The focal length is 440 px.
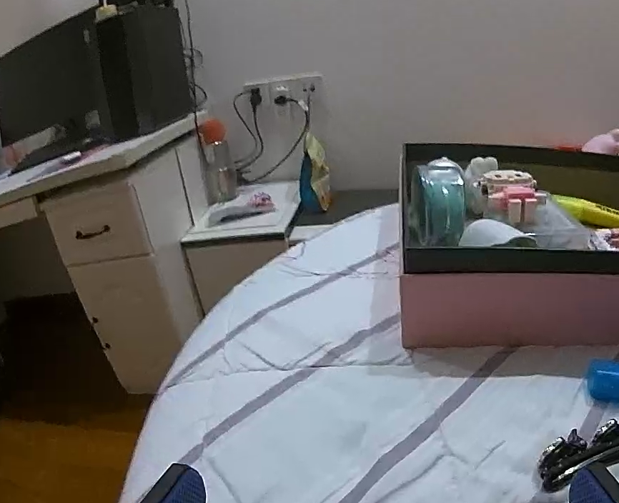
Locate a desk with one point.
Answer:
[56, 183]

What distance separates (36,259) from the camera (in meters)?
1.833

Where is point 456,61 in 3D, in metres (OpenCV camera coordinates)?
(0.407, -0.588, 1.188)

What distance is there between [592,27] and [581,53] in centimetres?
10.5

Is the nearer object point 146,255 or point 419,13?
point 146,255

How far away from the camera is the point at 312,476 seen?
0.159 m

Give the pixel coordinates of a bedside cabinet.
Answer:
(237,239)

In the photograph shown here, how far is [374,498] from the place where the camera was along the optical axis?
0.145 metres

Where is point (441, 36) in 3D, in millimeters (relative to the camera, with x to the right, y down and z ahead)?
(355, -657, 1162)

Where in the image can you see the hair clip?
[613, 442]

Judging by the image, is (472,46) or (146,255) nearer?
(146,255)

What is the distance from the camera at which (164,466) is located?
17.3 centimetres

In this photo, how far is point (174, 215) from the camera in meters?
1.131

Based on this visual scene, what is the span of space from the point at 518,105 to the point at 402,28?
1.385 feet

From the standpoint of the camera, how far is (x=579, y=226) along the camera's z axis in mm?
264

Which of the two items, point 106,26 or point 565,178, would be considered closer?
point 565,178

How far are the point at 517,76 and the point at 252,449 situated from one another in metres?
1.339

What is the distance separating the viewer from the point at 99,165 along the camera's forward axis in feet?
3.016

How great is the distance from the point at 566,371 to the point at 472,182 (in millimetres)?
156

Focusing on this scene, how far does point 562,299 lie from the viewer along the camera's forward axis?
0.198 metres
